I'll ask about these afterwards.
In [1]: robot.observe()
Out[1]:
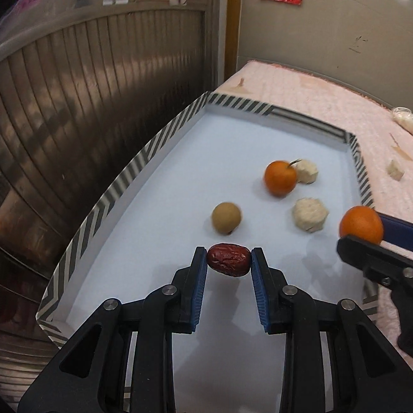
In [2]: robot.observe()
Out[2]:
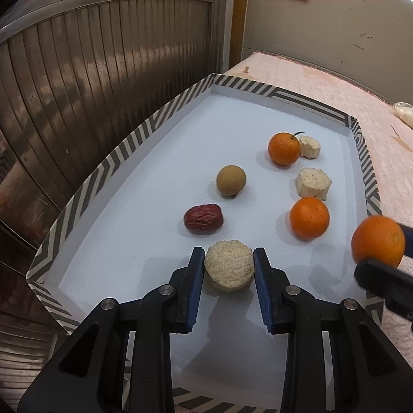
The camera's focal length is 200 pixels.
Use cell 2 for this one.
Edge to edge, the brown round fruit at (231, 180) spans 2.3 centimetres.
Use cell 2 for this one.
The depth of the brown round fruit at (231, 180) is 14.8 centimetres.
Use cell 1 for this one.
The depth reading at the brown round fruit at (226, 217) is 14.8 centimetres.
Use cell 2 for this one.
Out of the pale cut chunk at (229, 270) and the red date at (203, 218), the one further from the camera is the red date.
